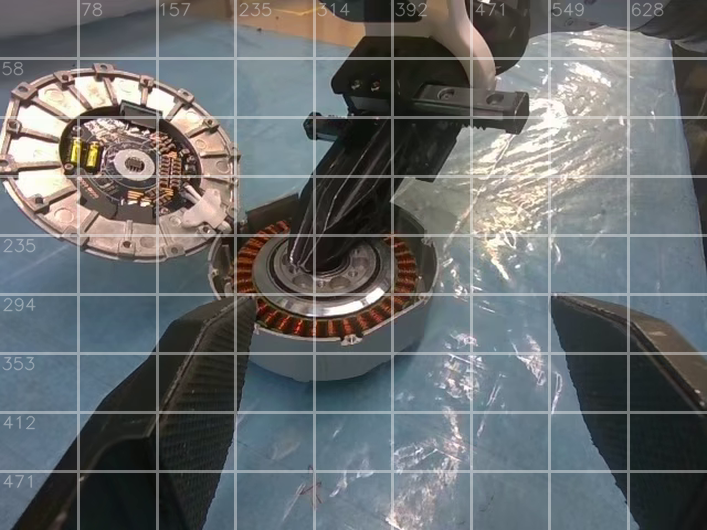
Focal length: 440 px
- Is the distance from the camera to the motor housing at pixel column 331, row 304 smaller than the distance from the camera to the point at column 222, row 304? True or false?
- false
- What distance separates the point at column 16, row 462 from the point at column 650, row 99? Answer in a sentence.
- The point at column 16, row 462 and the point at column 650, row 99 sit about 55.6 cm from each other.
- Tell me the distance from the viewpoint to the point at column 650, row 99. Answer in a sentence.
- The distance from the camera to the point at column 650, row 99 is 43.1 cm.
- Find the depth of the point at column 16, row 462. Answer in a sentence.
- From the viewpoint of this photo, the point at column 16, row 462 is 14.8 cm away.
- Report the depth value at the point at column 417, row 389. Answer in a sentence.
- In camera coordinates, the point at column 417, row 389 has a depth of 17.1 cm.
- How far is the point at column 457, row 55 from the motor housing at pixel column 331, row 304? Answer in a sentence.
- Between the point at column 457, row 55 and the motor housing at pixel column 331, row 304, the distance is 11.2 cm.
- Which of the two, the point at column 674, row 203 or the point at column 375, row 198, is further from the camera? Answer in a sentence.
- Of the point at column 674, row 203 and the point at column 375, row 198, the more distant from the viewpoint is the point at column 674, row 203.
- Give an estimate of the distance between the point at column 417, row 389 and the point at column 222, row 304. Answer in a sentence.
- The distance of the point at column 417, row 389 from the point at column 222, row 304 is about 10.4 cm.
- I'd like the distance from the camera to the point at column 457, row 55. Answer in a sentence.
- The z-distance from the camera to the point at column 457, row 55 is 17.4 cm.
